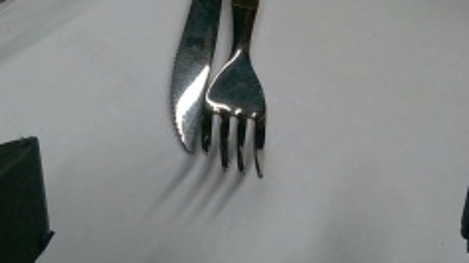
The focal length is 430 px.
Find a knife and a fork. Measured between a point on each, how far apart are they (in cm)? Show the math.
Knife: at (192, 58), depth: about 18.0 cm
Fork: at (234, 99), depth: about 16.8 cm
Offset across the image: about 2.5 cm
Depth offset = 18.0 - 16.8 = 1.2 cm
Straight-line distance = sqrt(offset across the image^2 + depth offset^2) = sqrt(2.5^2 + 1.2^2) = 2.8 cm
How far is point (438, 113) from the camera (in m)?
0.179
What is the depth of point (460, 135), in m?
0.173
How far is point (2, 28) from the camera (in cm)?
18.4
